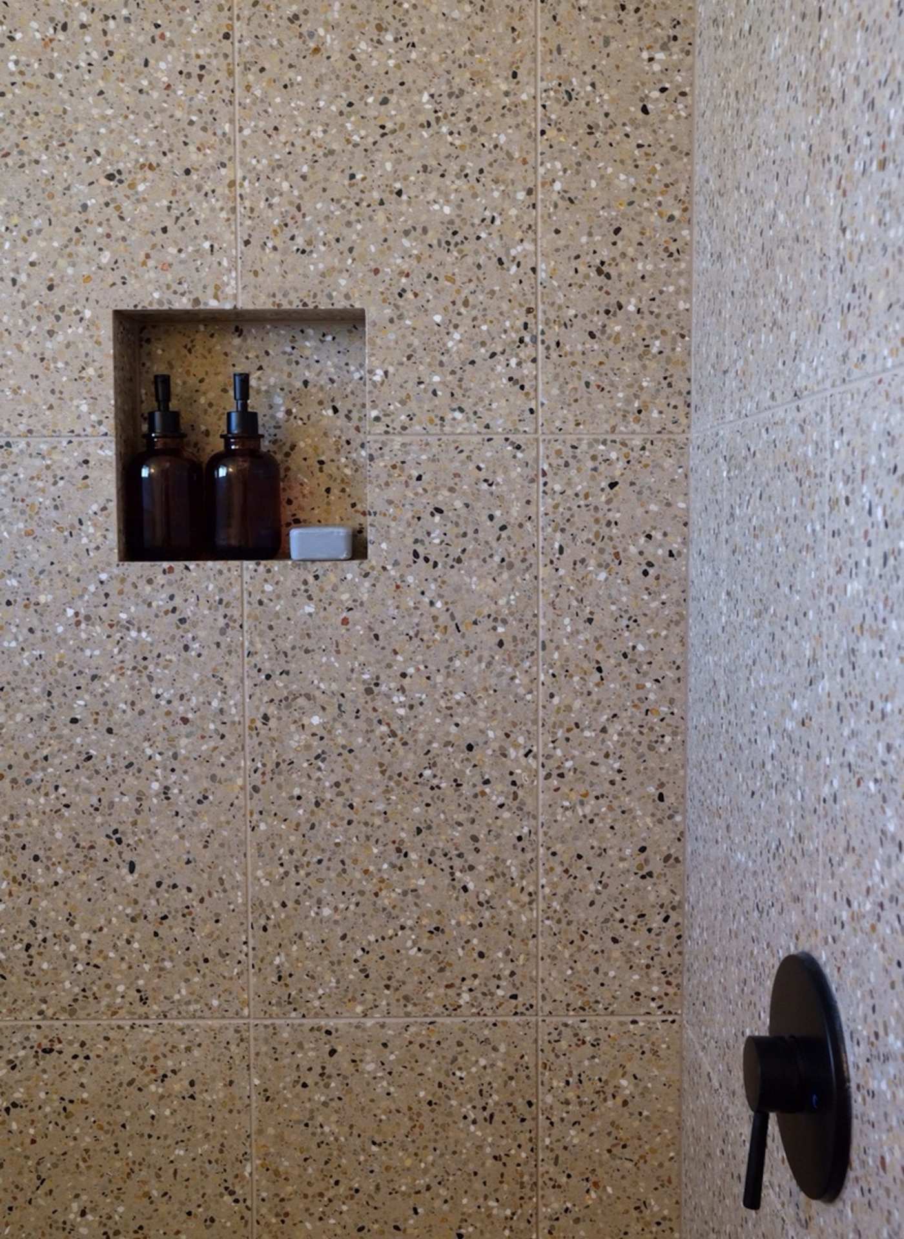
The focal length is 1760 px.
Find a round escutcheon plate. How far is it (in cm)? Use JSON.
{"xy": [826, 1076], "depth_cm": 135.9}
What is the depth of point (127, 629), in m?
1.83
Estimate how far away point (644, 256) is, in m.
1.80
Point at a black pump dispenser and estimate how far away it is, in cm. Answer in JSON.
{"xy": [243, 487], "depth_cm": 184.1}
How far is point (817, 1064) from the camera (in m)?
1.37
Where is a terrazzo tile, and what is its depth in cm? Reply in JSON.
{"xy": [763, 726], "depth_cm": 154.6}
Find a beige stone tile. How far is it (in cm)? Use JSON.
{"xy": [401, 748], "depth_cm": 183.7}
